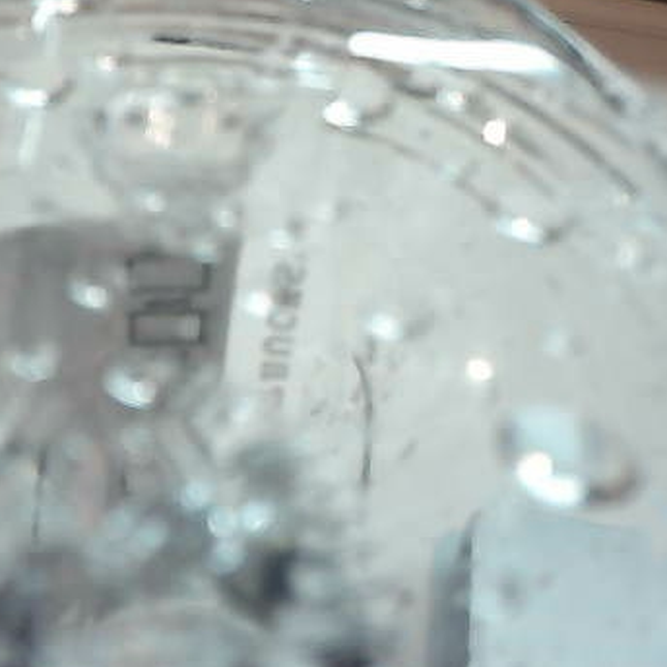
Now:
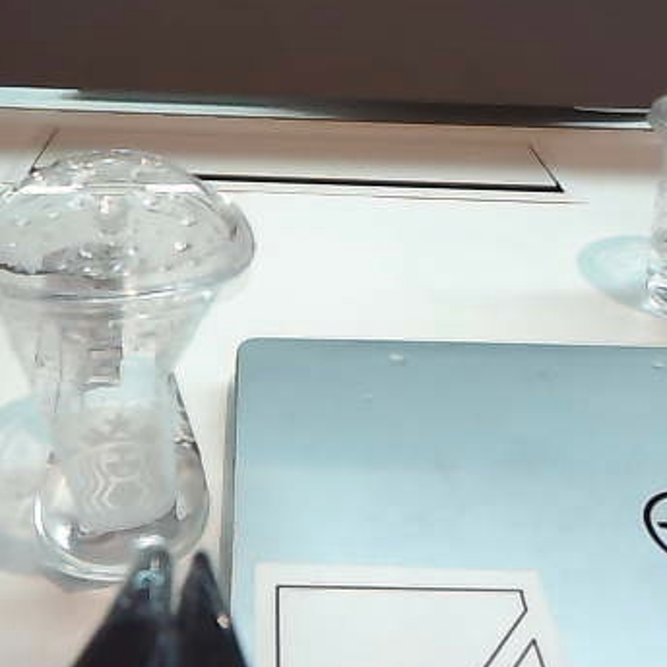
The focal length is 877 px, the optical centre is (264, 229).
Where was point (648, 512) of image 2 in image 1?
out of view
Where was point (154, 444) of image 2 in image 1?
out of view
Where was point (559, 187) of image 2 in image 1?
out of view
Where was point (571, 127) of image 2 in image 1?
out of view
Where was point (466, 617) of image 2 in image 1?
out of view
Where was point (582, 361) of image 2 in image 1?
out of view
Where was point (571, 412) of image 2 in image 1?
out of view
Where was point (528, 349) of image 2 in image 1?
out of view
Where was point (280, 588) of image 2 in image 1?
out of view
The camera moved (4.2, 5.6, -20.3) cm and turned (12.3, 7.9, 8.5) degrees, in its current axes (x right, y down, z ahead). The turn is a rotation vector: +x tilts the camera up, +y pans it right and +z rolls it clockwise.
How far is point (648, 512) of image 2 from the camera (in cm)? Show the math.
Match in image 1: out of view, so can't triangulate
Estimated depth ≈ 31.1 cm
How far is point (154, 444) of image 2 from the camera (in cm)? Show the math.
Match in image 1: out of view, so can't triangulate
Estimated depth ≈ 27.9 cm
